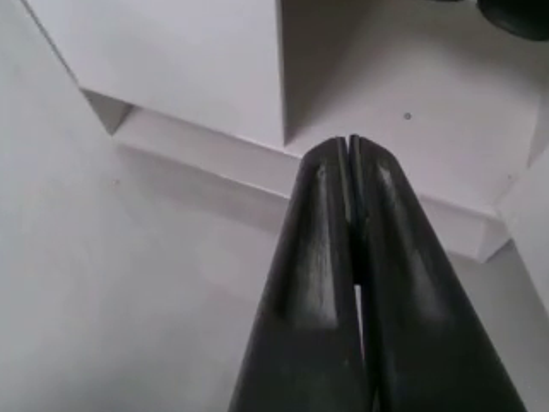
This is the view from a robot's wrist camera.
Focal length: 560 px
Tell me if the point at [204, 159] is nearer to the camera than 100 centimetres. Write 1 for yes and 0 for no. 1
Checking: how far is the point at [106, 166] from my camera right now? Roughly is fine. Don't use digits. eighty-six centimetres
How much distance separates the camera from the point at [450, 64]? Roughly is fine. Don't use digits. seventy centimetres
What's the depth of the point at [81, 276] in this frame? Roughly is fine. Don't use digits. eighty-one centimetres
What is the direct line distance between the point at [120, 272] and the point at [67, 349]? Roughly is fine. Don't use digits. twelve centimetres
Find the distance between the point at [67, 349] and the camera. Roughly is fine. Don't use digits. seventy-eight centimetres
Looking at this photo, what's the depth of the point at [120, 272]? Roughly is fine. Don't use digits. eighty centimetres
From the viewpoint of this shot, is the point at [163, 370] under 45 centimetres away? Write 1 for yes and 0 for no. 0
